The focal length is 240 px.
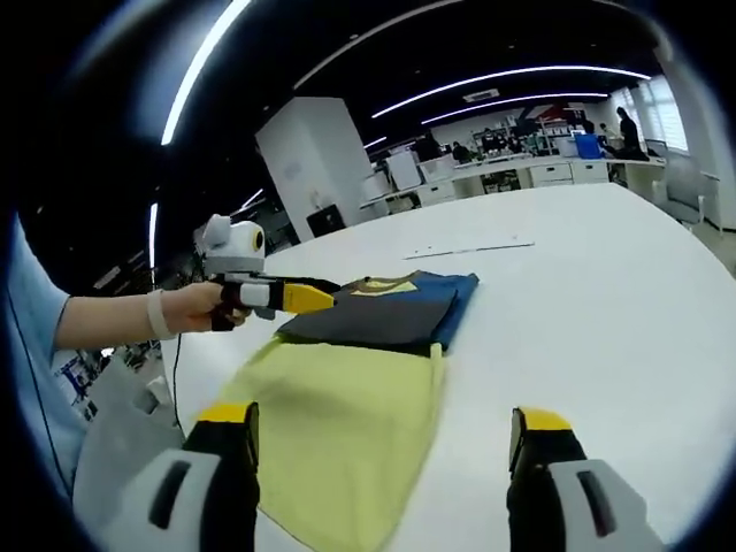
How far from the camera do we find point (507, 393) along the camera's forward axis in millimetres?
178

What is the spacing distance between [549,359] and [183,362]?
2.838 ft

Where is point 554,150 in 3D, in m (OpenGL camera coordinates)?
(3.721, 3.059, -3.493)

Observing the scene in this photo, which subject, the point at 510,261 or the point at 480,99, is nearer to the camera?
the point at 510,261

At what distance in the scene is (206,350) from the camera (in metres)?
0.554

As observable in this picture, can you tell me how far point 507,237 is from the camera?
439 millimetres

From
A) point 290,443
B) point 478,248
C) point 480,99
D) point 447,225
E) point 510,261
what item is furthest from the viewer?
point 480,99

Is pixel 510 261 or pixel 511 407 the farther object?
pixel 510 261

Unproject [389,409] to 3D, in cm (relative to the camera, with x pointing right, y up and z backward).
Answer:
(0.9, -11.1, -21.2)

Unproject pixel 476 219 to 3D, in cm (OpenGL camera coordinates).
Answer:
(26.6, 20.5, -61.0)

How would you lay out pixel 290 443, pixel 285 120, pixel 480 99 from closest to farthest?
pixel 290 443
pixel 285 120
pixel 480 99

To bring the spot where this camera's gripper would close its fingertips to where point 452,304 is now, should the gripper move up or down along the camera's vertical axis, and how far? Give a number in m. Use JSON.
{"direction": "up", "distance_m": 0.042}

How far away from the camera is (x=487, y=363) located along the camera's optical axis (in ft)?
0.716

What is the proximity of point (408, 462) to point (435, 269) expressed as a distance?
0.345m

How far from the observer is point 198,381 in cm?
40.9

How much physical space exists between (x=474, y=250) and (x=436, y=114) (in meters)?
5.759

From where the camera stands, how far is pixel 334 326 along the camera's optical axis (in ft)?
1.252

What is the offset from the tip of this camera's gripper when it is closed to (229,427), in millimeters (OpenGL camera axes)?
(-71, 2, 55)

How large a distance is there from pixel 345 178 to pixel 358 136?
91.8 cm

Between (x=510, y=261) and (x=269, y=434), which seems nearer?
(x=269, y=434)

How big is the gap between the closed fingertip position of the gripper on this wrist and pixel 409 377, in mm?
118

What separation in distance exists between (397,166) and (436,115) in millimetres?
3705

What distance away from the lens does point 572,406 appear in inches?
5.28

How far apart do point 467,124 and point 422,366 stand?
6.123 metres

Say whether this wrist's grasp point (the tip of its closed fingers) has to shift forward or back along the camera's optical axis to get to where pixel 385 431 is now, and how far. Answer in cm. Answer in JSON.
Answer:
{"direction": "forward", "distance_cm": 6.4}

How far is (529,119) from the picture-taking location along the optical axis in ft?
11.839

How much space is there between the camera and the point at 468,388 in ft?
0.668
